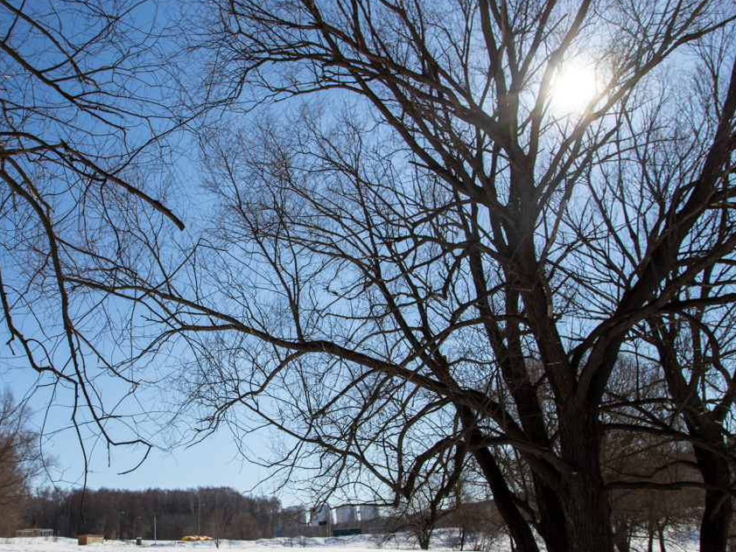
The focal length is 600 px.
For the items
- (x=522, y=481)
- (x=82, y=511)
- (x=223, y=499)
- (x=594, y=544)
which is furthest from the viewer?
(x=223, y=499)

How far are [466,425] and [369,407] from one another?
1.41m

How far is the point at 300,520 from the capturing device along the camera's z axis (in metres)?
6.61

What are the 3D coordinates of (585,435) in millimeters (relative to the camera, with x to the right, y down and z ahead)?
(2382, 1863, 7407)

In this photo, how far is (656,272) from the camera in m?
6.72

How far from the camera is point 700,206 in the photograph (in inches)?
212

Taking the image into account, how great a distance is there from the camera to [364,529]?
9.24 metres

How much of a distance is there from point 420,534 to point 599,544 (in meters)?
1.94

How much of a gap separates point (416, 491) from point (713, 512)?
6.06m

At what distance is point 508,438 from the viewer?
6628 millimetres

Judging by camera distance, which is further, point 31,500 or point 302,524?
point 31,500

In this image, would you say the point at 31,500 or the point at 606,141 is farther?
the point at 31,500

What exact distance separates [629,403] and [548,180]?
2.94m

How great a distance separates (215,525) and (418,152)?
6369cm

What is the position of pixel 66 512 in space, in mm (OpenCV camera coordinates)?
(-2161, 1705, 3841)

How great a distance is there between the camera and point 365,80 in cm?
752

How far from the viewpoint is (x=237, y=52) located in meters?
6.95

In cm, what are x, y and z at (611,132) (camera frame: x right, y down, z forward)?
(237, -142, 707)

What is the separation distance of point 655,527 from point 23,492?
2991 centimetres

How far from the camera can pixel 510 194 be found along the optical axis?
7767mm

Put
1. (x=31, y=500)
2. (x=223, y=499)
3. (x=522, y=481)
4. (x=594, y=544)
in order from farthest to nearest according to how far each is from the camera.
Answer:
1. (x=31, y=500)
2. (x=223, y=499)
3. (x=522, y=481)
4. (x=594, y=544)

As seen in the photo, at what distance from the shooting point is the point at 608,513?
718 cm

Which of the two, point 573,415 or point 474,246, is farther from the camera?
point 573,415
